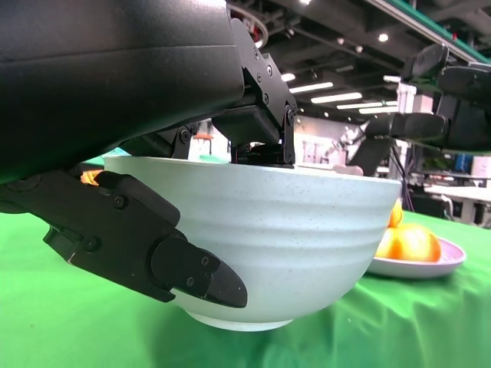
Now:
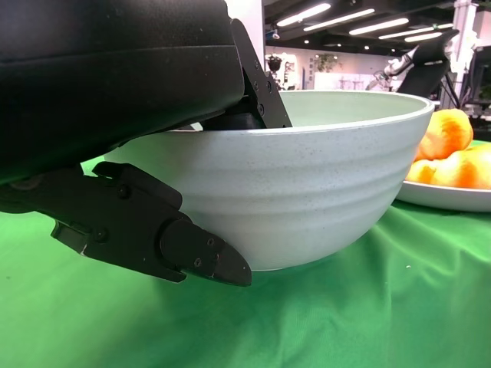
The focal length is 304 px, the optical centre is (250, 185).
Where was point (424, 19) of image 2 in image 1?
[374, 96]
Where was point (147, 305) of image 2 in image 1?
[156, 349]
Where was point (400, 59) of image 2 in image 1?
[354, 131]
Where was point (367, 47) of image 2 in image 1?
[326, 114]
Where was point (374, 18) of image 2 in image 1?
[332, 91]
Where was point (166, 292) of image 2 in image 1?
[169, 339]
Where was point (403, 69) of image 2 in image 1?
[357, 139]
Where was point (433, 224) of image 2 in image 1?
[371, 287]
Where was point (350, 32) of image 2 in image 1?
[312, 100]
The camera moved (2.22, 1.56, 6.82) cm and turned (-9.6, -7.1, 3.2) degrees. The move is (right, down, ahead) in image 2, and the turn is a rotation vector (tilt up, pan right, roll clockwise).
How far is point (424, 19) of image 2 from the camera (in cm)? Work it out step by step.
Match in image 1: (374, 96)
Lens distortion: small
Corrected for the turn = (374, 96) rotated by (9.6, 7.1, -3.2) degrees = (424, 20)
Shift in y = 20 - 19 = 1 px, too small to triangulate
Estimated depth ≈ 537.8 cm
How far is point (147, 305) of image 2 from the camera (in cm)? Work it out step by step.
Match in image 1: (156, 349)
Lens distortion: small
Corrected for the turn = (156, 349) rotated by (9.6, 7.1, -3.2) degrees = (208, 288)
Shift in x = 208 - 147 = 61 px
Pixels from centre = 208 - 250 = -42 px
Depth = (focal length * move right - pixels from centre * move ahead) / shift = (304 * 2.22 - (-42) * 6.82) / 61 = (674.88 - (-286.44)) / 61 = 961.32 / 61 = 15.8 cm
